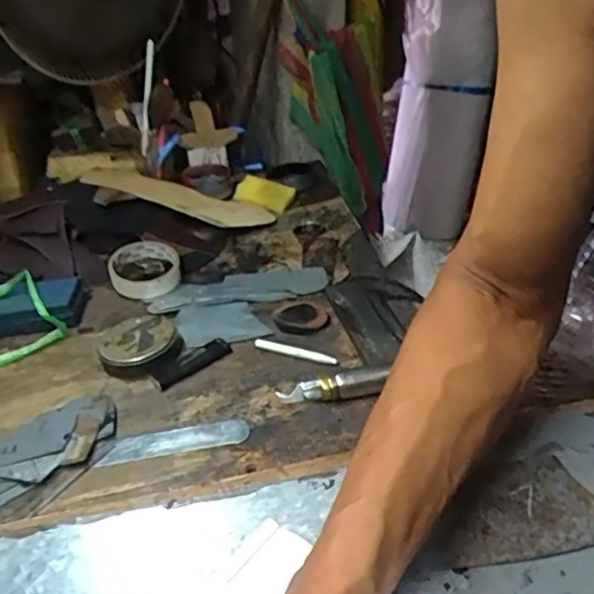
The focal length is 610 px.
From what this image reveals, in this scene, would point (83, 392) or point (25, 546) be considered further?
point (83, 392)

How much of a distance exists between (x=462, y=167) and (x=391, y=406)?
5.805ft

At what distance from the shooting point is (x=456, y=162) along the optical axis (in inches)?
77.10

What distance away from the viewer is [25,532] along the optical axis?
0.411m

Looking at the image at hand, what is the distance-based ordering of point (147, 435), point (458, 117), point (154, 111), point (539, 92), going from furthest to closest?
point (458, 117) > point (154, 111) > point (147, 435) > point (539, 92)

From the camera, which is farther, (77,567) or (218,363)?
(218,363)

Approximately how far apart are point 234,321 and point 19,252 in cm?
34.9

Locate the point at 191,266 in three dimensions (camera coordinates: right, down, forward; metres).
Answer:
(-0.138, -0.040, 0.800)

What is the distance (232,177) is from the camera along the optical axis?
3.310ft

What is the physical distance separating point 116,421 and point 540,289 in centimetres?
36.4

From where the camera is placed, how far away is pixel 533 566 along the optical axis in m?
0.339

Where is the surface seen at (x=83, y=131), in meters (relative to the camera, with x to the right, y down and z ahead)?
(-0.368, -0.285, 1.068)

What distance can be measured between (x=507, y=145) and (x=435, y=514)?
0.645 feet

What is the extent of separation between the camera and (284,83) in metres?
1.028

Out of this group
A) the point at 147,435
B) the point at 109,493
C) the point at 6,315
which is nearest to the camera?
the point at 109,493

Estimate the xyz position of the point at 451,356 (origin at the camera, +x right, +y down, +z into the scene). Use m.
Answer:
(0.090, 0.034, 0.353)

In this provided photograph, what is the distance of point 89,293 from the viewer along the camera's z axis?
2.522 ft

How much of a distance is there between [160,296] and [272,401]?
0.266 m

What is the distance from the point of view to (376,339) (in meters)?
0.566

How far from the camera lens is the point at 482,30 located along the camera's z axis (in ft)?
5.871

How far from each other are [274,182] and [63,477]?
596 millimetres

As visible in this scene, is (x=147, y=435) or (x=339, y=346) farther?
(x=339, y=346)

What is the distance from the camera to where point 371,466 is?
326mm
